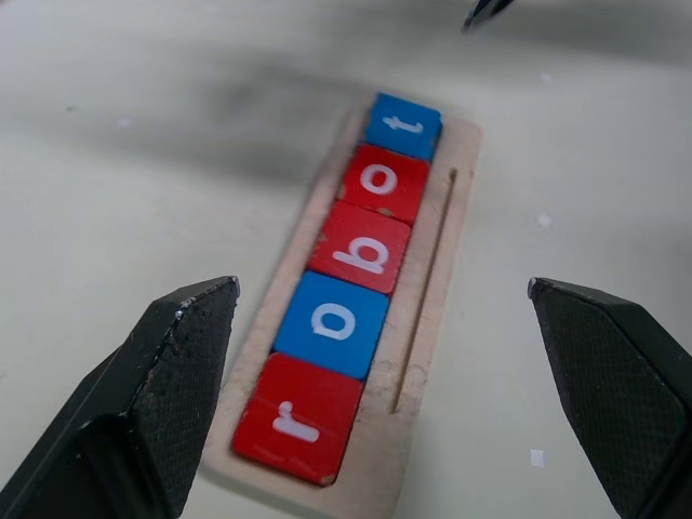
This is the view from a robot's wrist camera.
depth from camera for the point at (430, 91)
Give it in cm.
About 20.9 cm from the camera.

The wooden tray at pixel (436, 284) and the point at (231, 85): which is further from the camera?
The point at (231, 85) is further.

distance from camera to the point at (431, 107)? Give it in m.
0.204 m or so.

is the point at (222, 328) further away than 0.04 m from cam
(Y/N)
Y

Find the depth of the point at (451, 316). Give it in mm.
154 mm, roughly.

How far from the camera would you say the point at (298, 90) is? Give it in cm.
I'd estimate 20.5 cm.

